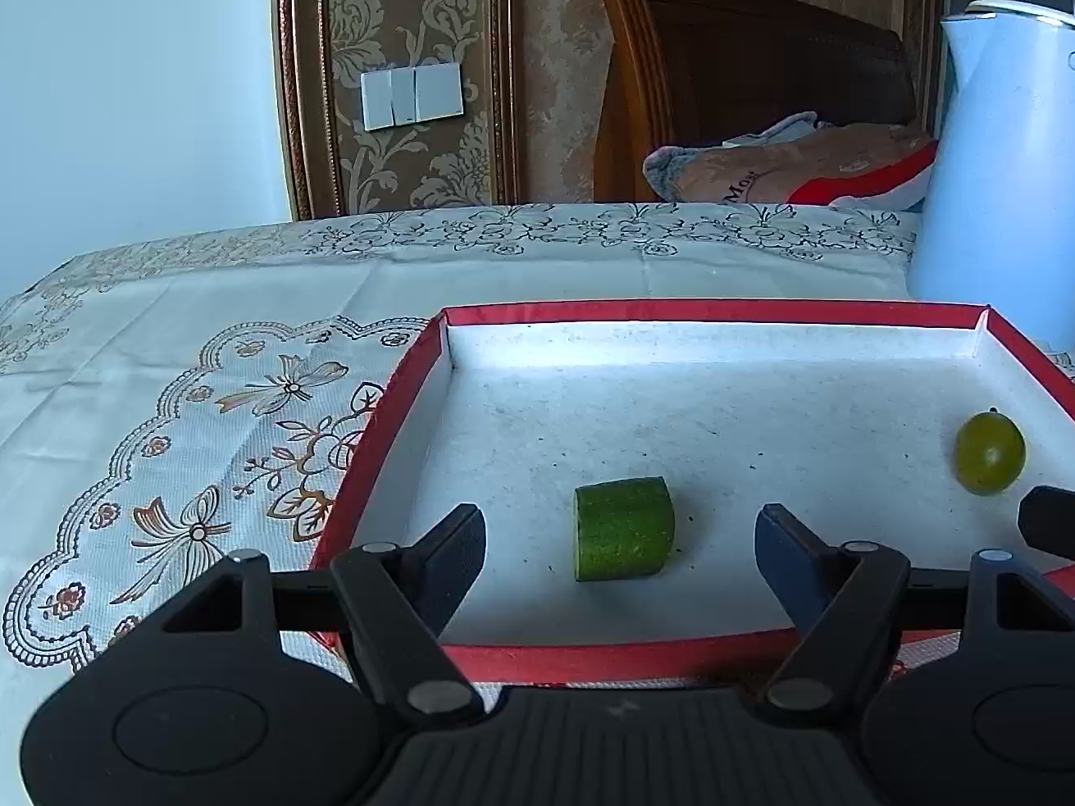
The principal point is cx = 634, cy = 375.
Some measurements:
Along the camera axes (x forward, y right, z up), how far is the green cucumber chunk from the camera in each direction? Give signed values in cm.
(18.3, 0.1, -5.2)
